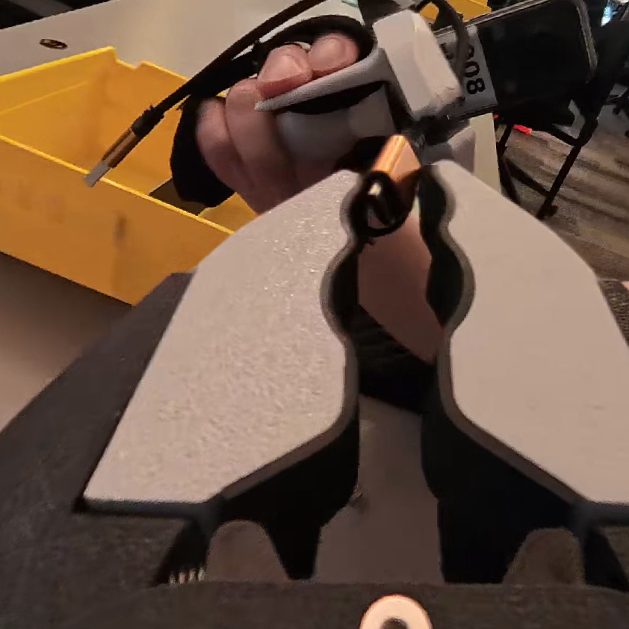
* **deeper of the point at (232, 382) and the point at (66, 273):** The point at (66, 273).
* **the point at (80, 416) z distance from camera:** 79 millimetres.
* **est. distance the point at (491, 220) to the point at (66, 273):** 422 millimetres.
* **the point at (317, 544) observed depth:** 365 millimetres.
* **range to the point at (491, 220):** 103 millimetres.
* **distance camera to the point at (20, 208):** 441 millimetres.
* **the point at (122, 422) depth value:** 78 millimetres.
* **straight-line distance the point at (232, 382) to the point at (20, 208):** 415 millimetres.
